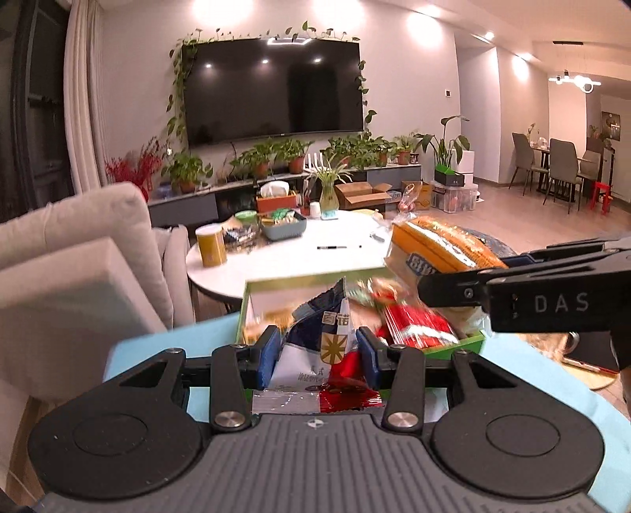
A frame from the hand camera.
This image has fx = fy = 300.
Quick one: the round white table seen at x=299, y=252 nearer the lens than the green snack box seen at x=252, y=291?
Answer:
No
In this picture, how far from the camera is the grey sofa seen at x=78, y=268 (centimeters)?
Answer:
Close to 32.5 centimeters.
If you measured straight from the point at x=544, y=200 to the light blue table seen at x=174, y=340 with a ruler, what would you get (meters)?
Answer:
Close to 4.524 meters.
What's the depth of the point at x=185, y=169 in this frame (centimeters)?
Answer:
It's roughly 205.3 centimeters from the lens.
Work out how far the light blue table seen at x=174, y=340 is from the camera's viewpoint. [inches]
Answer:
Roughly 16.6 inches from the viewpoint.
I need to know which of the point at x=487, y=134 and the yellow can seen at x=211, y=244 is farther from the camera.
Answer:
The point at x=487, y=134 is further away.
